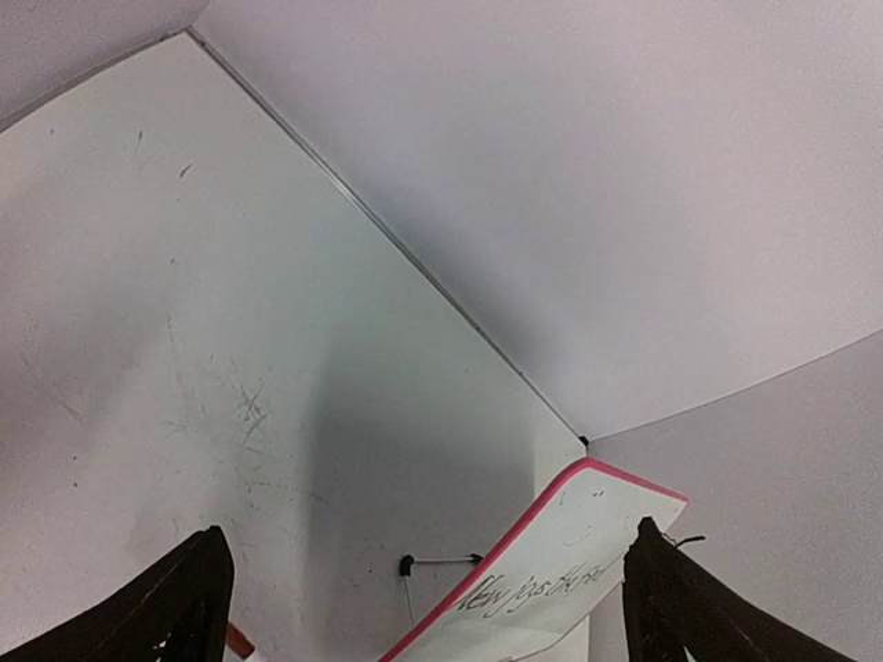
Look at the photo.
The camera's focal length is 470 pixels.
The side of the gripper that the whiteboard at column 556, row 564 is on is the right.
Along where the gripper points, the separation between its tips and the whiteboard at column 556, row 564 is 0.16m.
